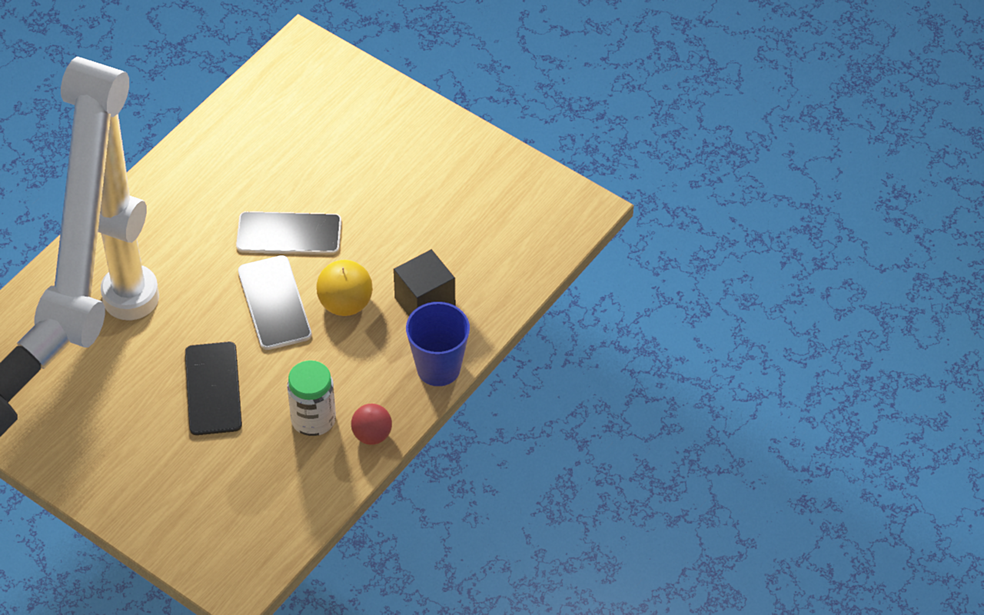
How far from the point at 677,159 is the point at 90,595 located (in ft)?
4.855

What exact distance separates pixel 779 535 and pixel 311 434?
1.291 m

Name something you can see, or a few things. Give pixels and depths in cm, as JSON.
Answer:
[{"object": "ball", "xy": [371, 423], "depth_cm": 326.2}]

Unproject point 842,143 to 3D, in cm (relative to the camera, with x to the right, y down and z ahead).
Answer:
(71.1, -33.3, 485.9)

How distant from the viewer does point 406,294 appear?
339.7 cm

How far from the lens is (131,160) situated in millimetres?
4821

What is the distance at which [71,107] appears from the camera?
4.904 metres

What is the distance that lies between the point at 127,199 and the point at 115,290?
197 millimetres

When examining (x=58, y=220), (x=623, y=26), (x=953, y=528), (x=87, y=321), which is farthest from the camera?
(x=623, y=26)

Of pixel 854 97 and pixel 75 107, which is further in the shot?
pixel 854 97

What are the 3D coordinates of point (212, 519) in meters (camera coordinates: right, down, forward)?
(-0.377, 0.286, 3.232)

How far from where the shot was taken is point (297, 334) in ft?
11.165

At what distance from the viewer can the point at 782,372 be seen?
178.11 inches

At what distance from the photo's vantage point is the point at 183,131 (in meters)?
3.636

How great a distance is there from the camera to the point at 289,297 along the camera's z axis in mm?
3443

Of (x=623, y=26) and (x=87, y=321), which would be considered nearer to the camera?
(x=87, y=321)

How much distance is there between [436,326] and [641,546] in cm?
107.9

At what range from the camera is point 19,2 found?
5076 millimetres
